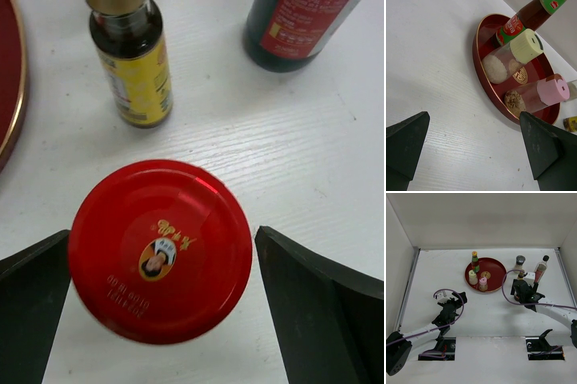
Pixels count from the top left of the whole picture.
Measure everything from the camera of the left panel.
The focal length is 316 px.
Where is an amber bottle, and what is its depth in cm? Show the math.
Location: (130, 67)
Endpoints: (102, 66), (167, 56)
Apparent size = sqrt((167 - 102)**2 + (66 - 56)**2) = 66 px
Physical size ~ 3.6 cm
Depth = focal length * physical size / apparent size = 316 * 3.6 / 66 = 17.2 cm
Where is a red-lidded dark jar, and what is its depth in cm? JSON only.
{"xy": [160, 250], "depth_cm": 11.1}
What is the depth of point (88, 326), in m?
0.236
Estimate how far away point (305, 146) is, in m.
0.252
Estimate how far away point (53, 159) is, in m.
0.252
